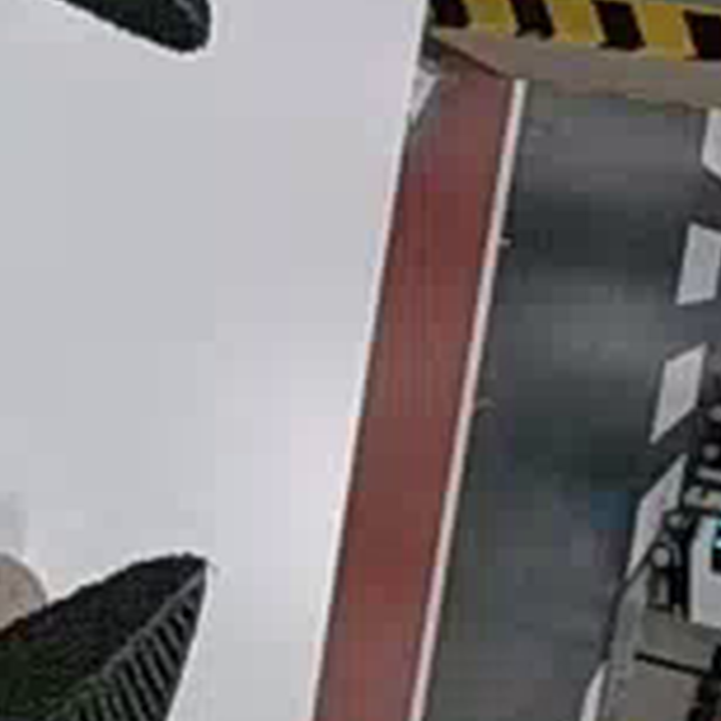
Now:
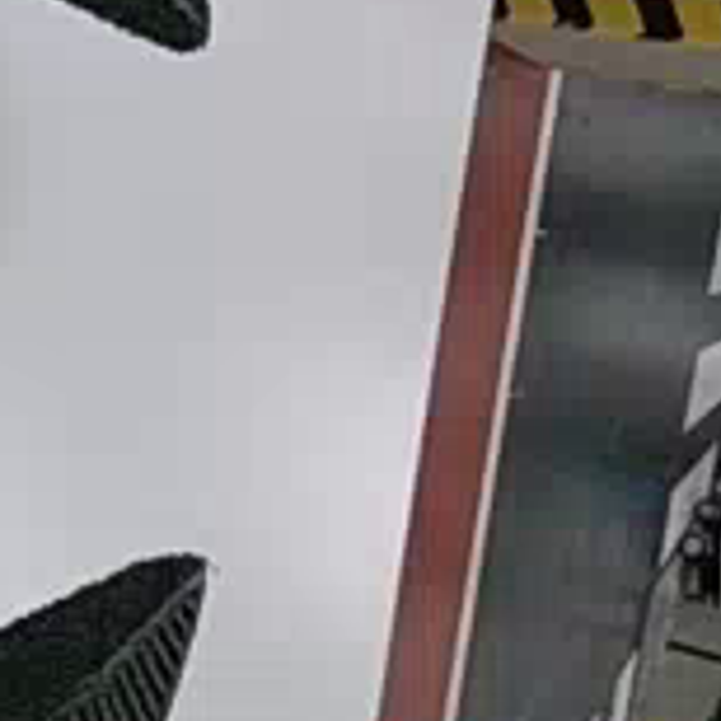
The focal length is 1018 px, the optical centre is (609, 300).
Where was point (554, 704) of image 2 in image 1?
[521, 715]
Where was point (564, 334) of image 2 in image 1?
[527, 344]
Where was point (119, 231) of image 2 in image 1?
[27, 223]
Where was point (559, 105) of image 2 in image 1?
[523, 114]
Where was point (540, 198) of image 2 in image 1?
[504, 209]
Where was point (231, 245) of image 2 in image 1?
[150, 240]
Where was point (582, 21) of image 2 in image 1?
[545, 30]
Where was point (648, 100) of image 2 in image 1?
[611, 110]
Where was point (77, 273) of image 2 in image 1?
out of view
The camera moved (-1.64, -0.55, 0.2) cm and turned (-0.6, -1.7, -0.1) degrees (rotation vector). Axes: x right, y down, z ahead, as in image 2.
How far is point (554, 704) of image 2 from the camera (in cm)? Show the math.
Same point in image 1: (521, 715)
Lens distortion: small
Without the rotation = (521, 715) rotated by (0.6, 1.7, 0.1) degrees = (551, 702)
Disparity in x = 551 - 554 = -3 px, too small to triangulate
Estimated depth ≈ 464.3 cm
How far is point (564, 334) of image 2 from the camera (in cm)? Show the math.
Same point in image 1: (527, 344)
Lens distortion: small
Without the rotation = (527, 344) rotated by (0.6, 1.7, 0.1) degrees = (557, 333)
Disparity in x = 557 - 564 = -7 px, too small to triangulate
Estimated depth ≈ 376.4 cm
